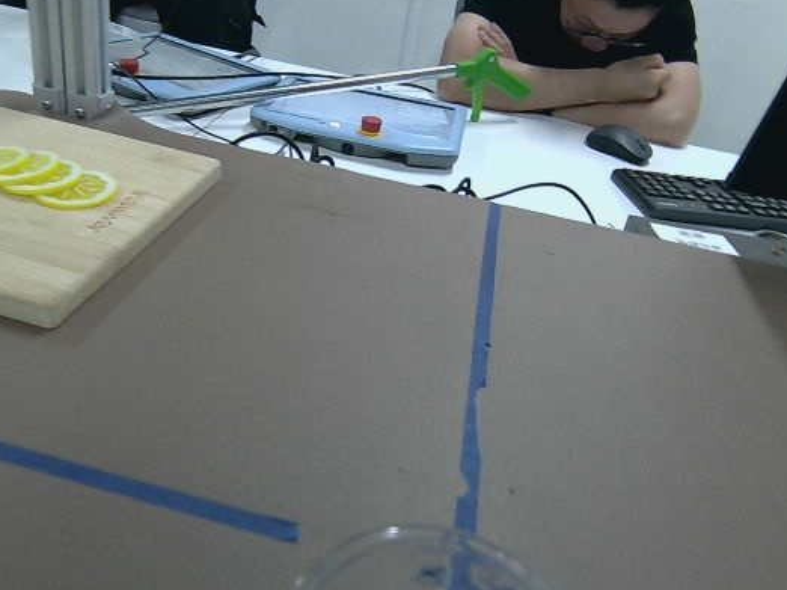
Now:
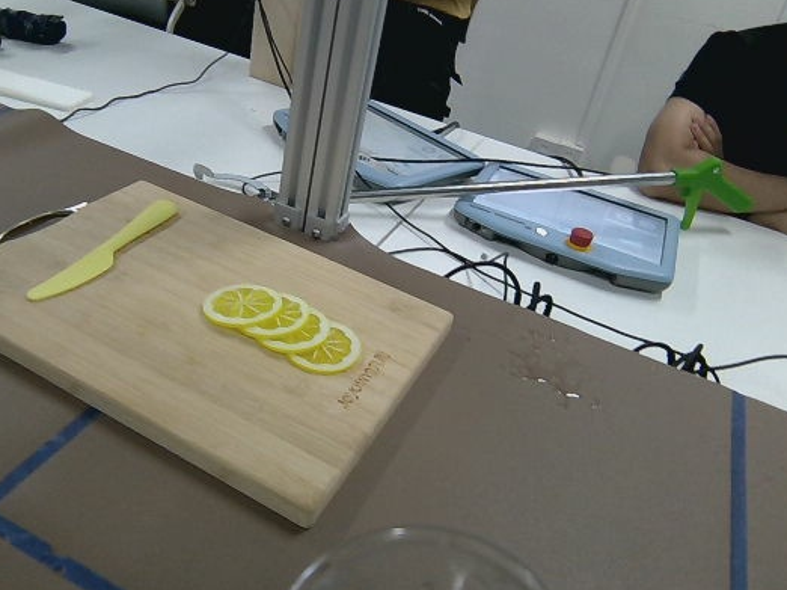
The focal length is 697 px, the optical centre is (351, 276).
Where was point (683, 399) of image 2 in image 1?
[444, 210]
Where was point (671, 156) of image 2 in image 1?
[457, 58]
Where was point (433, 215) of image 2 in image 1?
[232, 125]
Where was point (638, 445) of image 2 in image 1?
[399, 244]
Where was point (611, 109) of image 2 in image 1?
[422, 53]
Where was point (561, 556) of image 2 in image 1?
[316, 323]
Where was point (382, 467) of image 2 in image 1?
[138, 278]
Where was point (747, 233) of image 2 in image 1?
[532, 121]
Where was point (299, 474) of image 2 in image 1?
[38, 280]
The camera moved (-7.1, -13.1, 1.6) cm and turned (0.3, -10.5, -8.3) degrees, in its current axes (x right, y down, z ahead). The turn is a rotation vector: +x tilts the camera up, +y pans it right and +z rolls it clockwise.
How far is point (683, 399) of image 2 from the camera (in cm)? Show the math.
Match in image 1: (444, 210)
Lens distortion: small
Corrected for the turn = (444, 210) rotated by (-0.3, 10.5, 8.3) degrees = (587, 235)
Parallax in y = 235 - 399 = -164 px
Pixels from centre = 235 - 276 = -41 px
Depth = (focal length * move down - pixels from centre * move ahead) / parallax = (697 * (-13.1) - (-41) * 1.6) / (-164) = (-9130.7 - (-65.6)) / (-164) = -9065.1 / (-164) = 55.3 cm
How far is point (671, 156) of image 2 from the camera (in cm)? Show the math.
Match in image 1: (457, 58)
Lens distortion: small
Corrected for the turn = (457, 58) rotated by (-0.3, 10.5, 8.3) degrees = (625, 79)
Parallax in y = 79 - 156 = -77 px
Pixels from centre = 79 - 276 = -197 px
Depth = (focal length * move down - pixels from centre * move ahead) / parallax = (697 * (-13.1) - (-197) * 1.6) / (-77) = (-9130.7 - (-315.2)) / (-77) = -8815.5 / (-77) = 114.5 cm
